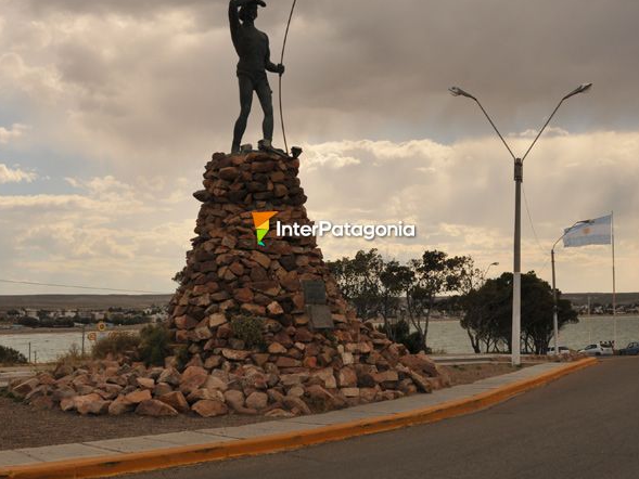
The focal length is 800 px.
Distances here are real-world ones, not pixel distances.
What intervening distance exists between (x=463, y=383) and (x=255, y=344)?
6.18 m

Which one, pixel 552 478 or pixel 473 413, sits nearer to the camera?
pixel 552 478

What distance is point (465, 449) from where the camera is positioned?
9720 mm

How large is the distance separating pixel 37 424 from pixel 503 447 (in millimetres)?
6610

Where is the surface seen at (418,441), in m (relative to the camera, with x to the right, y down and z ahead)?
(1.30, 2.65, 10.51)

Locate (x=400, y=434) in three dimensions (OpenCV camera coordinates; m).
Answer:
(1.15, 2.76, 11.34)

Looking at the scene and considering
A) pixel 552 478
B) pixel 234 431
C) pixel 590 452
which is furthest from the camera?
pixel 234 431

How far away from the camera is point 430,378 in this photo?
16950 mm

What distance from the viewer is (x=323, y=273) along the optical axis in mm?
16980

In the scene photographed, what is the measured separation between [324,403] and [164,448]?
4.20 metres

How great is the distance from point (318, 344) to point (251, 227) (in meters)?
2.82

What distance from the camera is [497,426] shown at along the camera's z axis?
11.9m

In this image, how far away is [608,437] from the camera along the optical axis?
10.3 meters

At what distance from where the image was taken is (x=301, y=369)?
580 inches

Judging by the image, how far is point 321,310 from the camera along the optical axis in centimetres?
1592

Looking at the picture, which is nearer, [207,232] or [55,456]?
[55,456]

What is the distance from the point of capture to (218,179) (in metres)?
17.2

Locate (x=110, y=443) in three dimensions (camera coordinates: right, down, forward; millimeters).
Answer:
(-2575, 2516, 9932)

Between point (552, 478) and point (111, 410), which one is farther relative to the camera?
point (111, 410)

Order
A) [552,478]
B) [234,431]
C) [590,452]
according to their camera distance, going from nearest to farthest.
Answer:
[552,478] → [590,452] → [234,431]

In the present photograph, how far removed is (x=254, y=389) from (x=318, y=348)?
2324mm

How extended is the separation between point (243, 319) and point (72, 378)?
3.23 meters

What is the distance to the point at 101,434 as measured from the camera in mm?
10862
